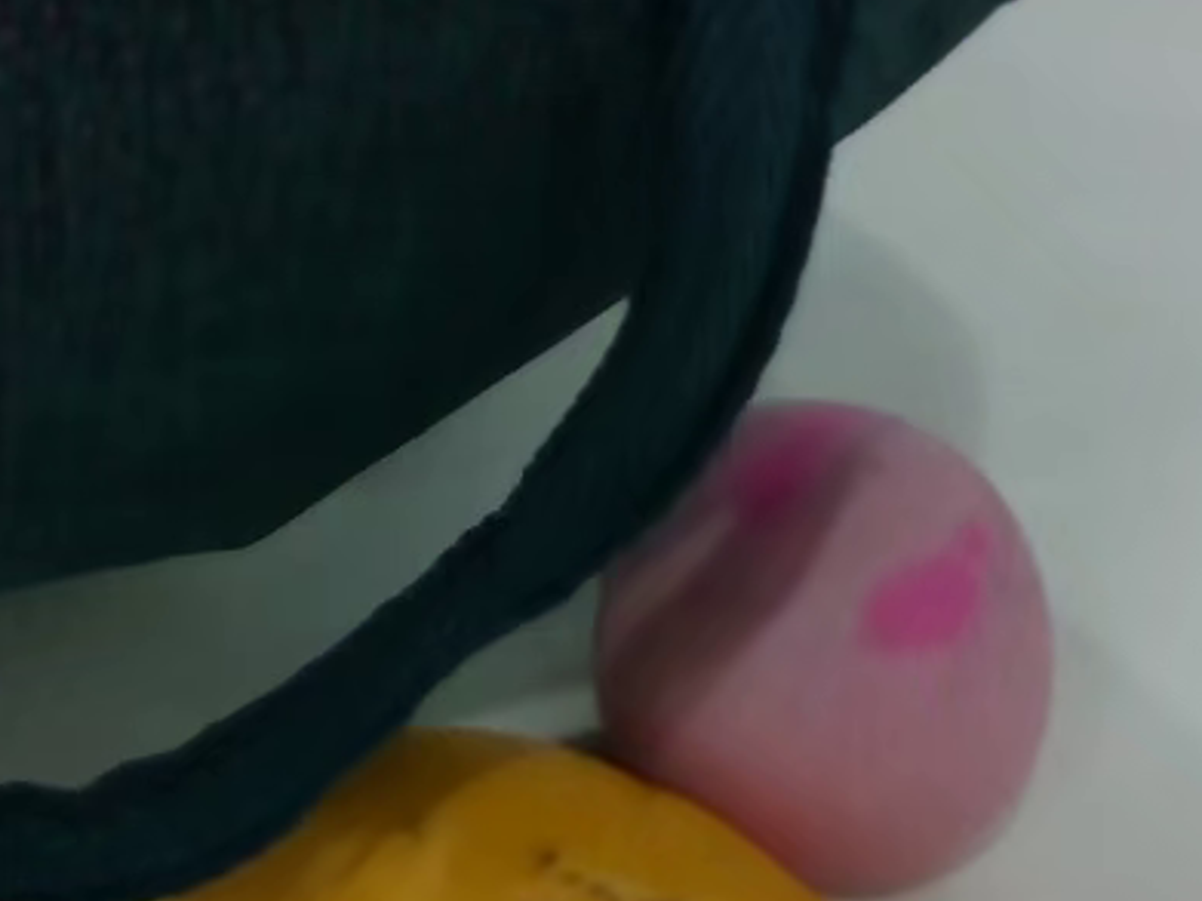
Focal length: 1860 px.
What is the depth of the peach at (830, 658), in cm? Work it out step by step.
Physical span ≈ 5.6 cm
Edge pixels: (728, 818), (960, 456)
Span in pixels = √((960 − 728)² + (818 − 456)²) = 430 px
Depth = focal length × physical span / span in pixels = 1860 × 5.6 / 430 = 24.2 cm
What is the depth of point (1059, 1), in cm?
37.5
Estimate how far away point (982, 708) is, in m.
0.233
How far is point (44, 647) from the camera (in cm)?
25.7
